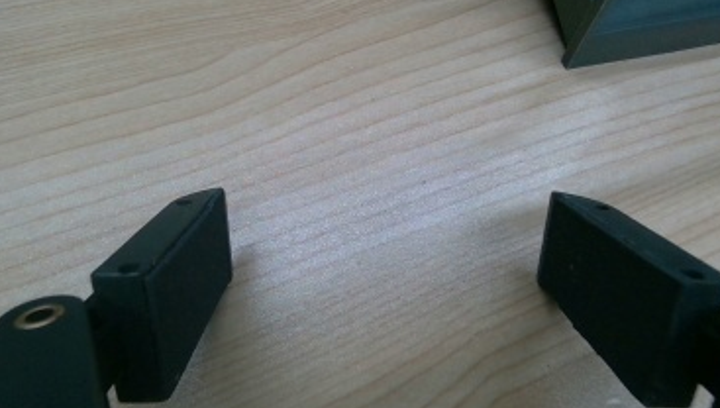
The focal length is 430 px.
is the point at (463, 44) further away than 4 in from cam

yes

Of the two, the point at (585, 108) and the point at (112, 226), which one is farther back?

the point at (585, 108)

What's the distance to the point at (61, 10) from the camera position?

5.7 in

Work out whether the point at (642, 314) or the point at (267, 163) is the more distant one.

the point at (267, 163)

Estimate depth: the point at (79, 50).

5.4 in

